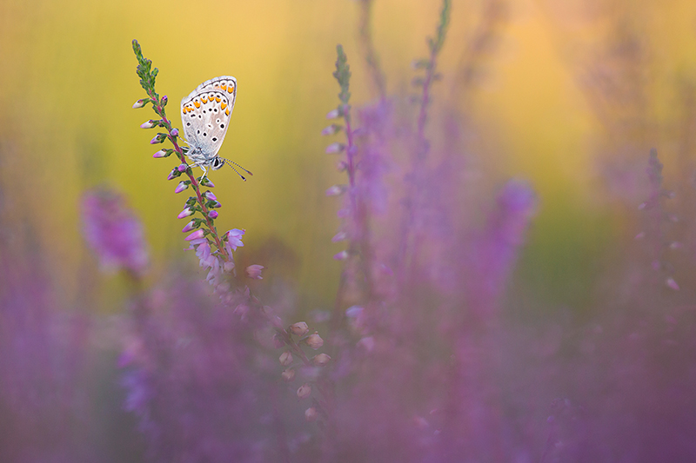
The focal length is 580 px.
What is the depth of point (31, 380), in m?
0.112
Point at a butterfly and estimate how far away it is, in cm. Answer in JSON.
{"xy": [209, 122], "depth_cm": 10.8}
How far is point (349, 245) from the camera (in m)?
0.085
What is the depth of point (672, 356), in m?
0.096
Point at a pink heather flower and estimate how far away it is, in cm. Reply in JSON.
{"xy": [113, 231], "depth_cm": 10.9}
